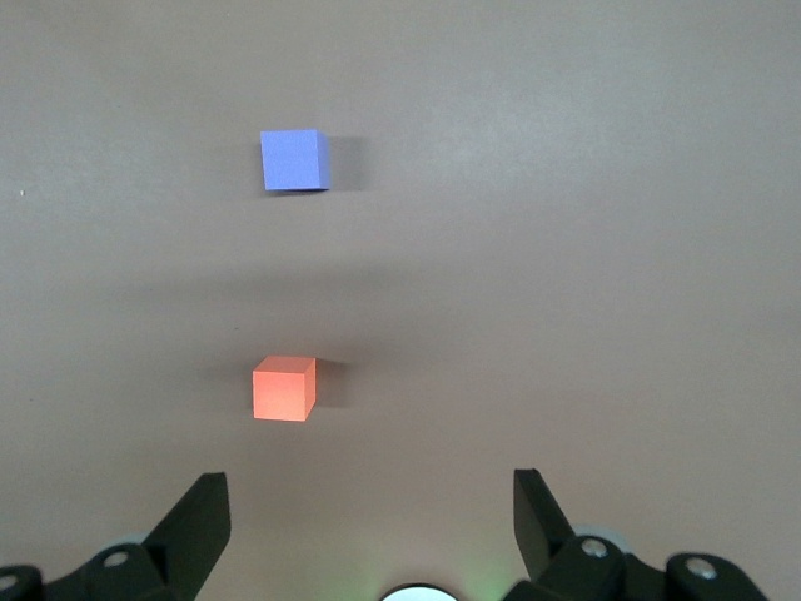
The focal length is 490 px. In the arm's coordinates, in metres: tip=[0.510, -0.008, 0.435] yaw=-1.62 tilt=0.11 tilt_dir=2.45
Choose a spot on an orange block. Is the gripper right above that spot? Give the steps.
Orange block: pixel (284, 381)
Going straight down, the gripper lands at: (414, 279)
Gap right in the image ≈ -0.150 m
Gap up in the image ≈ -0.111 m
Image right, in the arm's axes = (cos(yaw), sin(yaw)) = (cos(-1.62), sin(-1.62)) = (-0.049, -0.999)
Image up, in the arm's axes = (-sin(yaw), cos(yaw)) = (0.999, -0.049)
Move = gap right × image right + gap up × image up = -0.150 × (-0.049, -0.999) + (-0.111) × (0.999, -0.049) = (-0.104, 0.155) m
New position = tip + move = (0.510, -0.008) + (-0.104, 0.155) = (0.406, 0.147) m
Distance to move = √((-0.104)² + 0.155²) = 0.187 m
Lined up (within 0.02 m)? 0.187 ≥ 0.02, so no
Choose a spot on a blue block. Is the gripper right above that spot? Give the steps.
Blue block: pixel (295, 153)
Going straight down, the gripper lands at: (414, 279)
Gap right in the image ≈ -0.121 m
Gap up in the image ≈ 0.144 m
Image right, in the arm's axes = (cos(yaw), sin(yaw)) = (cos(-1.62), sin(-1.62)) = (-0.049, -0.999)
Image up, in the arm's axes = (-sin(yaw), cos(yaw)) = (0.999, -0.049)
Move = gap right × image right + gap up × image up = -0.121 × (-0.049, -0.999) + 0.144 × (0.999, -0.049) = (0.150, 0.114) m
New position = tip + move = (0.510, -0.008) + (0.150, 0.114) = (0.660, 0.106) m
Distance to move = √(0.150² + 0.114²) = 0.188 m
Lined up (within 0.02 m)? 0.188 ≥ 0.02, so no
